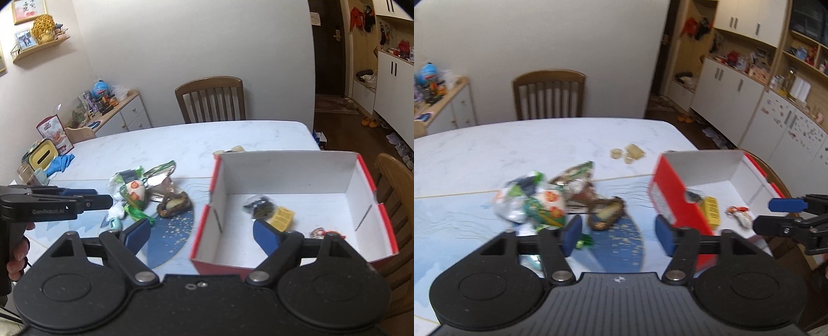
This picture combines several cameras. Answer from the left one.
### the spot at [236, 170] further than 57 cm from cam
no

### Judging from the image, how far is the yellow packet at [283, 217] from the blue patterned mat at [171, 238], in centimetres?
21.7 cm

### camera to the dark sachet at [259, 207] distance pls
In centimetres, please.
33.3 cm

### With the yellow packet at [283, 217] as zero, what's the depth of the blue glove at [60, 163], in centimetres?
40.7 cm

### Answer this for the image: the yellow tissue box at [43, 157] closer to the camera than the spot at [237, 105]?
yes

